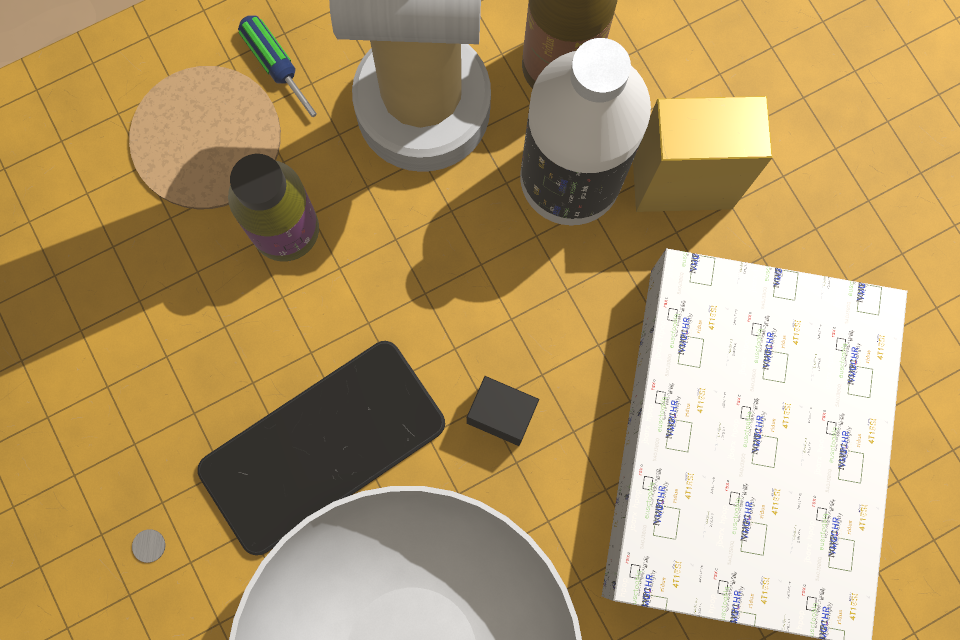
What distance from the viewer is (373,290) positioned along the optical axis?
0.71 metres

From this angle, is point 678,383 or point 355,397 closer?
point 678,383

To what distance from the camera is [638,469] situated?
63.5cm

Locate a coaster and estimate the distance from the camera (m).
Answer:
[201, 133], 0.731 m

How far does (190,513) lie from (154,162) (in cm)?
23.1

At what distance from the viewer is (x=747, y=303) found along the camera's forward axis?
0.66m

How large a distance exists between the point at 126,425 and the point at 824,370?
43.1cm

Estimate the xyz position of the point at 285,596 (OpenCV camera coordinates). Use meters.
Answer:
(-0.114, 0.162, 0.644)

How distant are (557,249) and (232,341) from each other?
0.22 meters

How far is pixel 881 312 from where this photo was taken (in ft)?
2.15

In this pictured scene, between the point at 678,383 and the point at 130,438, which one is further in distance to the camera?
the point at 130,438

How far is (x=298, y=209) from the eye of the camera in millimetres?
652

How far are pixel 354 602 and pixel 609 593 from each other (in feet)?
0.51

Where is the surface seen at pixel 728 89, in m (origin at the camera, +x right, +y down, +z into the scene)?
(0.169, -0.156, 0.746)

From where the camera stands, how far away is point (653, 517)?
63.0cm

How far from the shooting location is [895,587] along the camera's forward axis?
680 millimetres

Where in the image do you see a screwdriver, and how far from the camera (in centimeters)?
(271, 55), 72.9 centimeters

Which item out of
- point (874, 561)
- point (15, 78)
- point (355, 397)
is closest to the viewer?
point (874, 561)

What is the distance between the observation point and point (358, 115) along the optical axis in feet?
2.31
